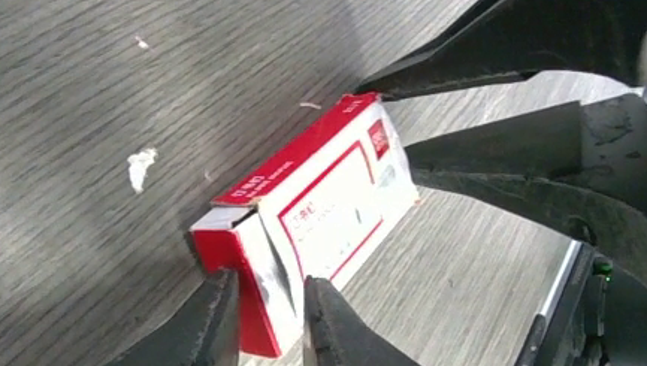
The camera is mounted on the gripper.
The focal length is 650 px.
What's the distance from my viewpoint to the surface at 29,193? The depth is 11.8 centimetres.
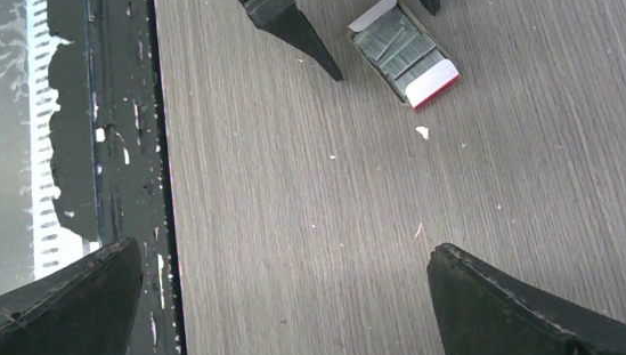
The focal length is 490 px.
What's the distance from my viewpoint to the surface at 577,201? The depth is 29.8 centimetres.
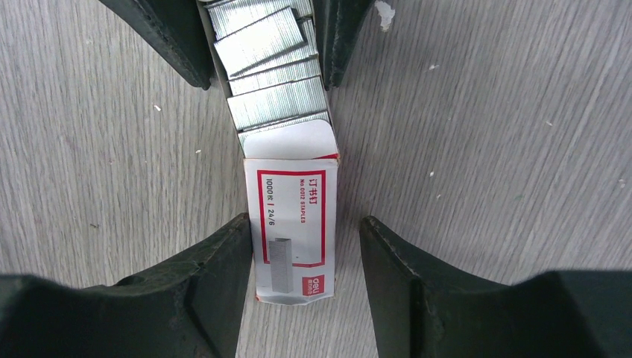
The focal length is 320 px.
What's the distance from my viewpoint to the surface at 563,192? The depth is 14.3 centimetres.
